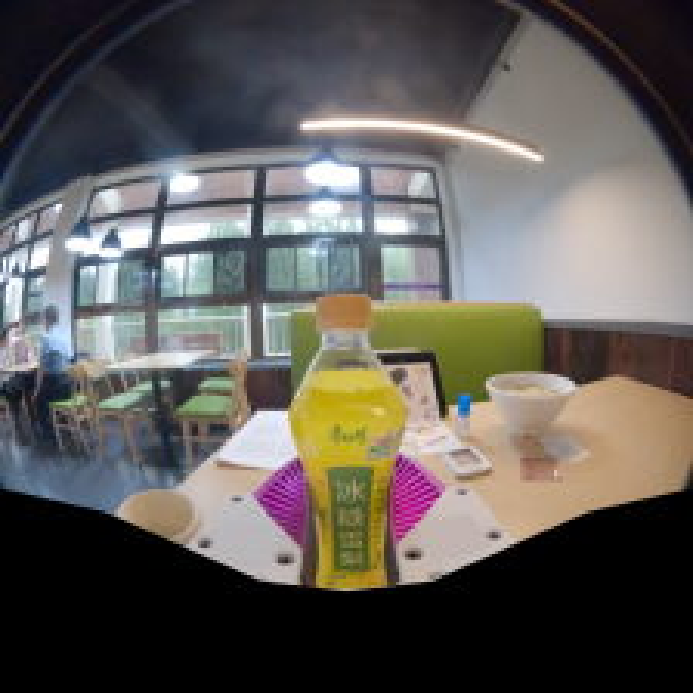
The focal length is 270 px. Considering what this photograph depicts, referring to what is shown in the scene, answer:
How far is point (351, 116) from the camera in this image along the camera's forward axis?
2077 millimetres

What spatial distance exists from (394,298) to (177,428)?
2714mm

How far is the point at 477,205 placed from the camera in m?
2.153

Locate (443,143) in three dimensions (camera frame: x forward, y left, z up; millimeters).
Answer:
(2426, -1162, 2441)

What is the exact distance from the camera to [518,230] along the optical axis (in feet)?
5.258

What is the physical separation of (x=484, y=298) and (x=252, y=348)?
2499mm

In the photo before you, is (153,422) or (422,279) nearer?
(153,422)

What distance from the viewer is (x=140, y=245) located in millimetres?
2415

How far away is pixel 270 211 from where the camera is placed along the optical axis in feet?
9.106

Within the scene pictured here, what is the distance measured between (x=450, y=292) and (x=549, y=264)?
1698 mm

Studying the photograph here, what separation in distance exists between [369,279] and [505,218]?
1631 mm

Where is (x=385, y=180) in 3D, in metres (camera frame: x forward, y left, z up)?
(2.874, -0.456, 2.024)

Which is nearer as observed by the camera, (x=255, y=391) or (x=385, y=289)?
(x=255, y=391)

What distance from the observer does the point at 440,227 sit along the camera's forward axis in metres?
2.968

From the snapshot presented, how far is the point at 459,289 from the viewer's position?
2822mm

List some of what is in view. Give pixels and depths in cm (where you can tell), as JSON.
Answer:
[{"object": "person", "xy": [54, 366]}, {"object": "white bowl", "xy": [530, 403], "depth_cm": 36.7}, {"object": "green bench seat", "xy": [465, 348], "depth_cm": 121.9}, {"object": "light wooden table", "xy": [604, 450]}, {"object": "small tan cup", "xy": [159, 515], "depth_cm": 16.0}]

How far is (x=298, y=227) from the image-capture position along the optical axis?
2850mm

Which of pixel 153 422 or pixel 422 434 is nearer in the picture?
pixel 422 434
